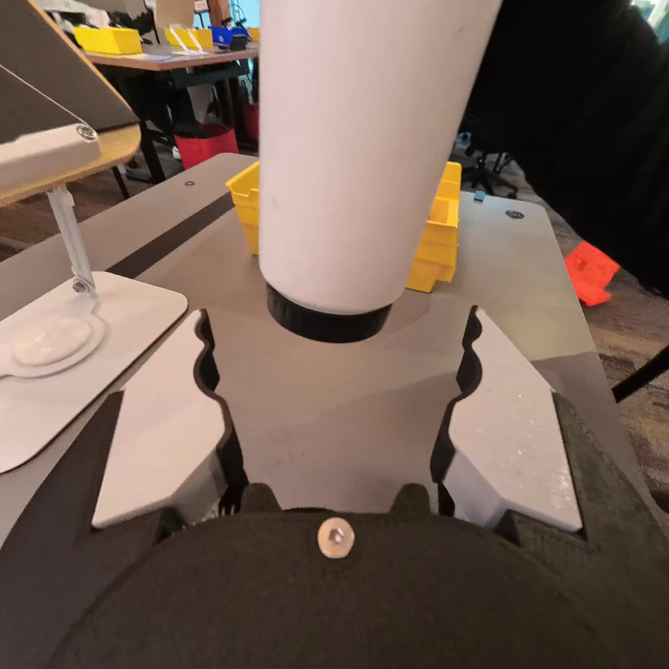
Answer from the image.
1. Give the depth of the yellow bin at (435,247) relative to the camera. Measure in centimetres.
33.6 cm from the camera.
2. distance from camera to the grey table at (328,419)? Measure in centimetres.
I'd say 26.8 cm.
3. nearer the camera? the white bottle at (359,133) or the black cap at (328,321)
That's the white bottle.
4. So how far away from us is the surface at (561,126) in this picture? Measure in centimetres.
Depth: 19.3 cm.
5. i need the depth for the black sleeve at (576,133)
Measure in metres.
0.194 m from the camera.
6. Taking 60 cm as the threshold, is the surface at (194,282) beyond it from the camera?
No.
